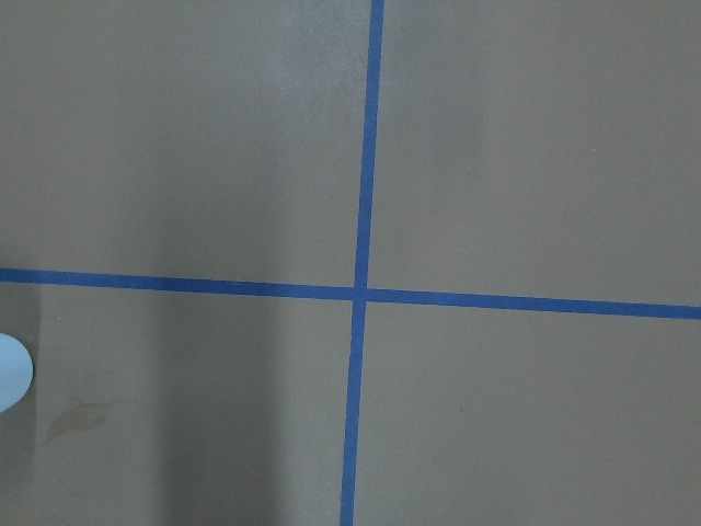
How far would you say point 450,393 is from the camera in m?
0.39

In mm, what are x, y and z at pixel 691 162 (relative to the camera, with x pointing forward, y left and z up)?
(402, -272, 79)

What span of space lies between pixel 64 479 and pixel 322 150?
316mm

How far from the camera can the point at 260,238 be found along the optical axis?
1.272ft

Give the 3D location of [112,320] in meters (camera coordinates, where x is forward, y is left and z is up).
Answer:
(0.382, 0.180, -0.045)

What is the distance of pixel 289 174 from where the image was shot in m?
0.39

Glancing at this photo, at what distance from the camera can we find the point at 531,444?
391 mm

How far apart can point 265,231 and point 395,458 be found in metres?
0.20

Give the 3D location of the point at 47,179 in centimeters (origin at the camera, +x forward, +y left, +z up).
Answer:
(38.3, 23.0, 6.2)

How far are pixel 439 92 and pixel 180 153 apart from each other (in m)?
0.21

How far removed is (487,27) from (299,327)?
0.28 metres

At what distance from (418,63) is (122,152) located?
23.9cm

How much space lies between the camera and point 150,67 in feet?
1.27

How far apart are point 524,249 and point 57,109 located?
375 mm

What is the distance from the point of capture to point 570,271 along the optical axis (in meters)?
0.40

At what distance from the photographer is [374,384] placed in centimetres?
38.8

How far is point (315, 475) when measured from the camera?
15.14 inches

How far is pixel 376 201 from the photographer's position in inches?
15.42
